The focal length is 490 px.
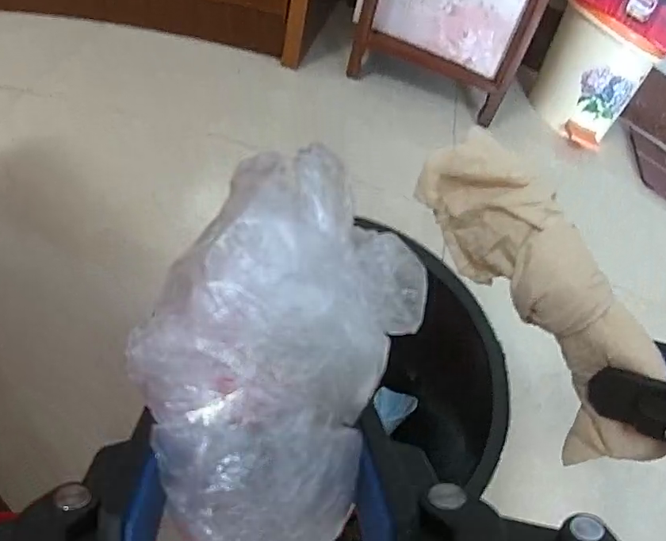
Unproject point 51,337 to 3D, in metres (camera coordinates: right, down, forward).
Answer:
(-0.324, 0.078, 0.492)

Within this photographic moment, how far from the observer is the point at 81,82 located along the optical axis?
753mm

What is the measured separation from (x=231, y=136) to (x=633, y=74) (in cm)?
83.2

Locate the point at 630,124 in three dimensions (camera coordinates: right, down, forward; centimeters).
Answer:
(87.1, -41.2, 116.1)

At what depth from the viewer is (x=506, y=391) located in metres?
0.313

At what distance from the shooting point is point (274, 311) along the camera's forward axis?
8.8 centimetres

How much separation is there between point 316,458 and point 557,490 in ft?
1.931

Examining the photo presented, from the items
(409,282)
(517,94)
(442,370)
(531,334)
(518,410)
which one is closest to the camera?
(409,282)

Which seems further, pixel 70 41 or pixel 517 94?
pixel 517 94

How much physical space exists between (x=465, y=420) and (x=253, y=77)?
28.68 inches

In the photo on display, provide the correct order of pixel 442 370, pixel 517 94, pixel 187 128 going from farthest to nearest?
pixel 517 94 → pixel 187 128 → pixel 442 370

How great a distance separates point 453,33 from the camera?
802 mm

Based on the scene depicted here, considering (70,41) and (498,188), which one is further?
(70,41)

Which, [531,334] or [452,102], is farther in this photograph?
[452,102]

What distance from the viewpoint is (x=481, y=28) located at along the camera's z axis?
777 mm

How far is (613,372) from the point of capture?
0.465 feet

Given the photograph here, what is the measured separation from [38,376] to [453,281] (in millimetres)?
446

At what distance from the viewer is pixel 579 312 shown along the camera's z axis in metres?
0.146

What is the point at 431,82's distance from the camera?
3.181 ft

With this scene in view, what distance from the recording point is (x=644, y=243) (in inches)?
33.91

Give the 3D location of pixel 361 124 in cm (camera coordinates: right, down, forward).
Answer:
(5.4, -25.7, 82.9)

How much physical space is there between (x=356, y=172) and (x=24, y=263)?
19.92 inches

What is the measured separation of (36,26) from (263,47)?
53.8 cm
